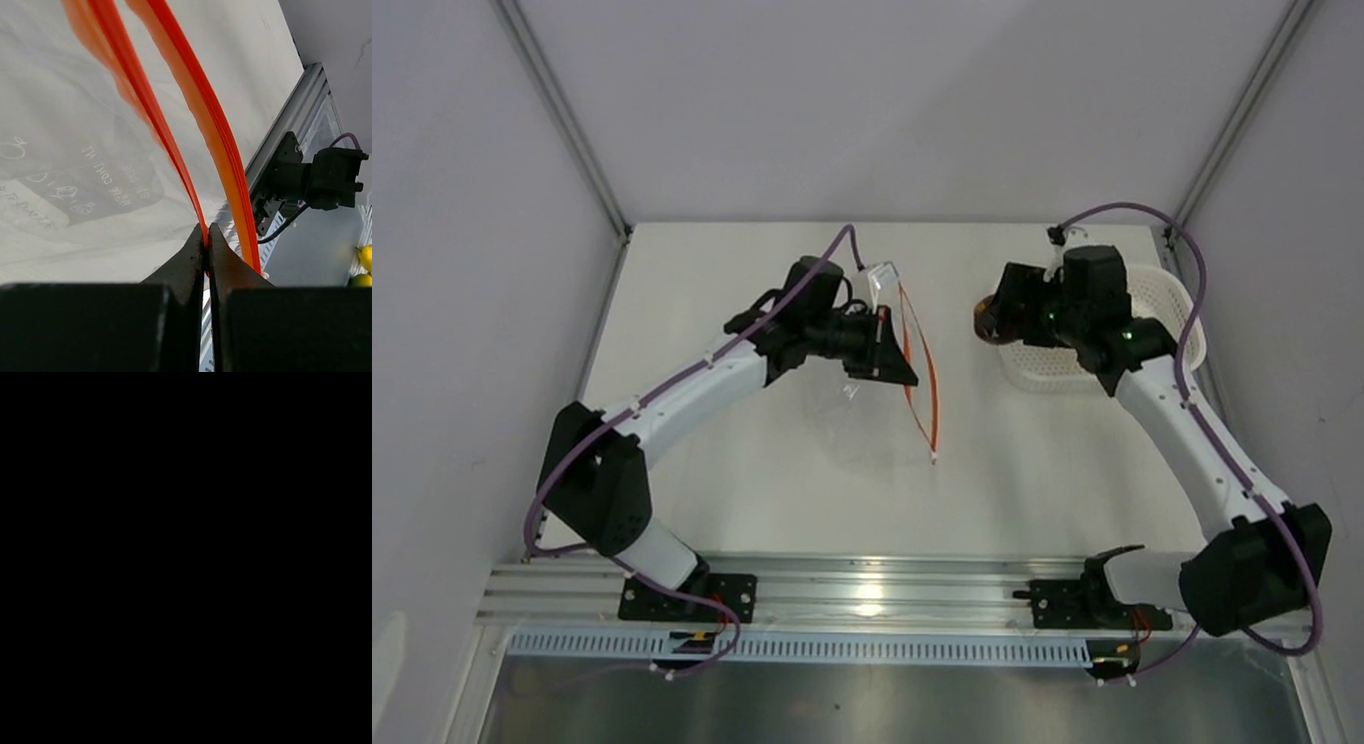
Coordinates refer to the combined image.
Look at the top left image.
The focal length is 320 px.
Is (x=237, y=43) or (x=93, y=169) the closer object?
(x=93, y=169)

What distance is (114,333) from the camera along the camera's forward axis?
0.102 feet

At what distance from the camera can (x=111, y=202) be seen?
33.5cm

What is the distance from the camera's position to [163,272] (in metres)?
0.091

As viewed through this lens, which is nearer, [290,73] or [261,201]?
[261,201]

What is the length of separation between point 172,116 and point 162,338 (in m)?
0.369

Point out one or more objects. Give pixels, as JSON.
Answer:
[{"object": "zipper", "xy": [151, 108]}]

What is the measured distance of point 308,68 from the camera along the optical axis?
0.674 m

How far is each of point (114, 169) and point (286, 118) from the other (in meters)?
0.375

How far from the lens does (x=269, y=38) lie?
0.536 metres

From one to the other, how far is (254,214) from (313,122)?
28.4 centimetres

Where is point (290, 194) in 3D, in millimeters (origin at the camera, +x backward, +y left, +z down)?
(-508, -171, 13)

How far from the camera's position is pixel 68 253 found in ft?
1.001

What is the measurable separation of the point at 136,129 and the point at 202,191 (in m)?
0.131

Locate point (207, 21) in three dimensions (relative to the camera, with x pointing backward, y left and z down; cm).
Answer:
(-42.8, -3.0, -22.5)

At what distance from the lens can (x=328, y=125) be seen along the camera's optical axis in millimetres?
707

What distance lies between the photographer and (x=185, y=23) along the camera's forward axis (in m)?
0.400

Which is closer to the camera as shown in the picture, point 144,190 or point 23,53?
point 23,53
